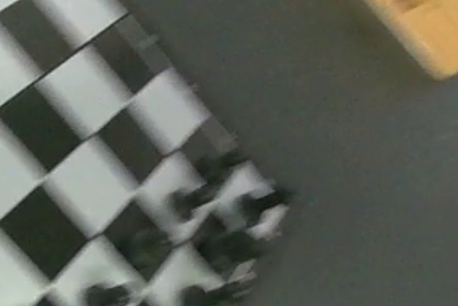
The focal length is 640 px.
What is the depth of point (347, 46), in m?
0.46
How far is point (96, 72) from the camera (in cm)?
28.8
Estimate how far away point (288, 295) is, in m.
0.34
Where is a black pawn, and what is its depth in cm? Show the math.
Location: (102, 298)
Opposite edges: (84, 302), (128, 302)
Span in the image = 128 - 84 = 44 px
Actual span ~ 1.7 cm
Distance = focal length * actual span / span in the image = 640 * 1.7 / 44 = 24.7 cm
